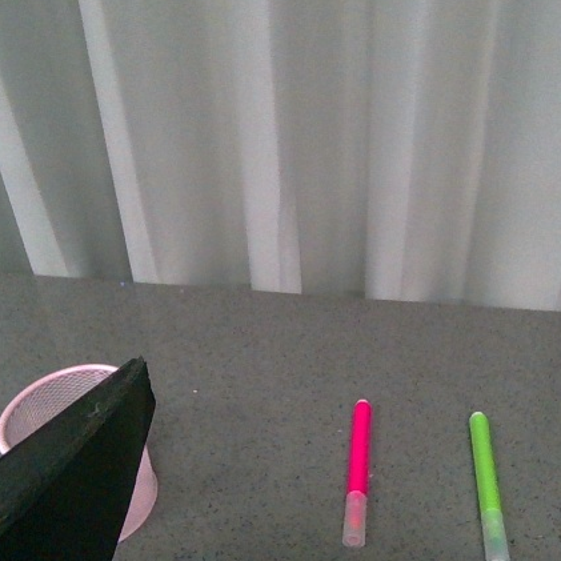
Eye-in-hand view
If the pink pen located at (360, 441) and the green marker located at (481, 441) were packed into a tray keeping their left-to-right order from the photo, which end would the green marker located at (481, 441) go in, right or left?
Answer:
Right
Which word wrongly describes where the green marker located at (481, 441) is relative to the pink pen located at (360, 441), right or left?
Answer:
Left
